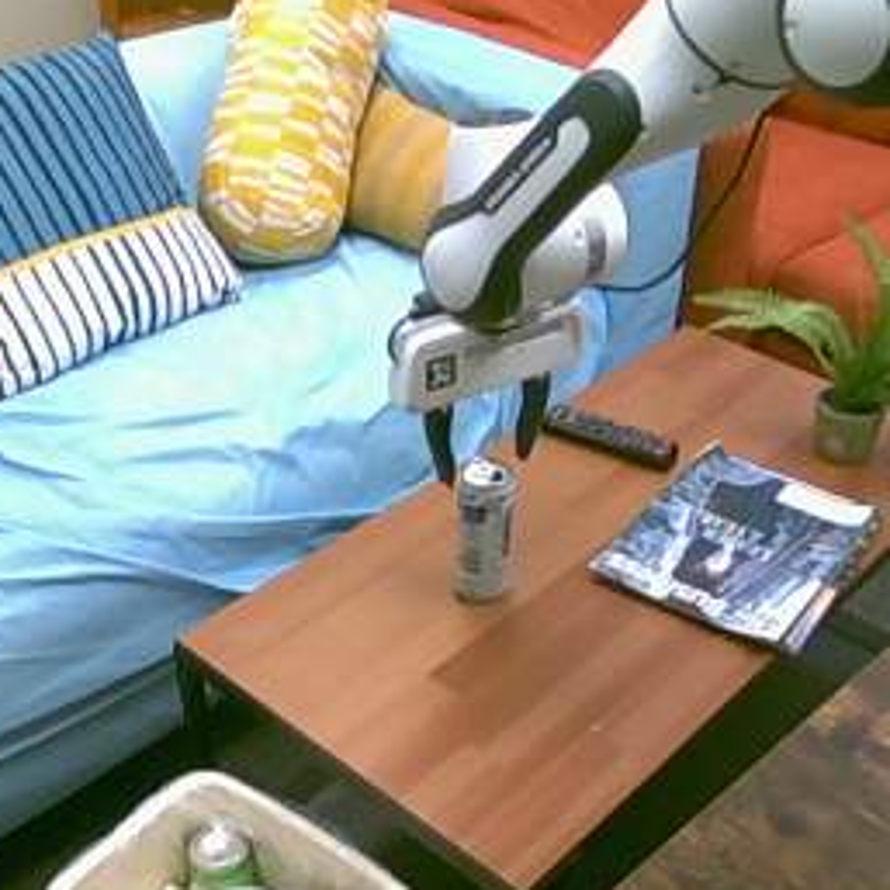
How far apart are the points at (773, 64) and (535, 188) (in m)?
0.19
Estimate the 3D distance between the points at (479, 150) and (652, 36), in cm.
24.2
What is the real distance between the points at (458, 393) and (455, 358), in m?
0.04
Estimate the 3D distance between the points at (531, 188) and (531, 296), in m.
0.11
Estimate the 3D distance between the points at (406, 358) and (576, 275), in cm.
18.4
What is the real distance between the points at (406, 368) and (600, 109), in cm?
34.7
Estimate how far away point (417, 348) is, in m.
1.19
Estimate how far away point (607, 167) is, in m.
0.94
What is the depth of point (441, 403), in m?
1.24
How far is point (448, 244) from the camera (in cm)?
104.5
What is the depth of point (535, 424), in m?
1.32
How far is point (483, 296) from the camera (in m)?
1.04
